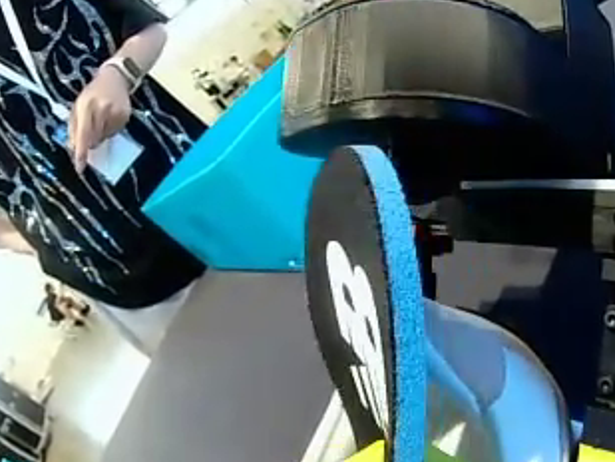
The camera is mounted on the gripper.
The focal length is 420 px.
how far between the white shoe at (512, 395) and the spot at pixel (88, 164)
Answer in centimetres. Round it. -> Around 61 cm, point to point.
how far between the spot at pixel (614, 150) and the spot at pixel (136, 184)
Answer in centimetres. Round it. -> Around 61 cm, point to point.
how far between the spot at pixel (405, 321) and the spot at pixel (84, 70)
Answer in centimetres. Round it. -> Around 67 cm, point to point.
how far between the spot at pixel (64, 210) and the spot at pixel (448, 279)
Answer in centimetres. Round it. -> Around 55 cm, point to point.
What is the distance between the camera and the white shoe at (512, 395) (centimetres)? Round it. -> Roughly 11 cm.
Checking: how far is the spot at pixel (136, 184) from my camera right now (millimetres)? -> That's 601 mm.
